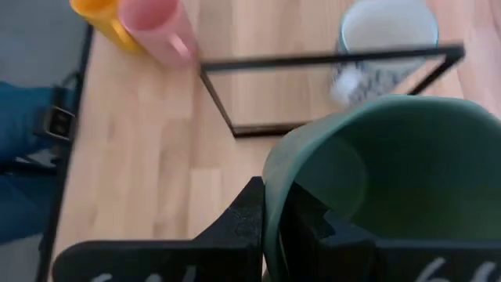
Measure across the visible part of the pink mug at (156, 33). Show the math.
Actual size ≈ 9.3 cm
Edge pixels: (129, 33), (192, 33)
Size in pixels = 192 - 129 = 63 px
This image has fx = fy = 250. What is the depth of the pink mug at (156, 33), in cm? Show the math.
Distance = focal length · actual size / size in pixels = 250 · 9.3 / 63 = 36.9 cm
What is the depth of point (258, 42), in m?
0.413
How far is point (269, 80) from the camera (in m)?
0.394
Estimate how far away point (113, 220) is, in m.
0.365
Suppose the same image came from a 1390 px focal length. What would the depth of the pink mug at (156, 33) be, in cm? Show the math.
Distance = focal length · actual size / size in pixels = 1390 · 9.3 / 63 = 205.2 cm
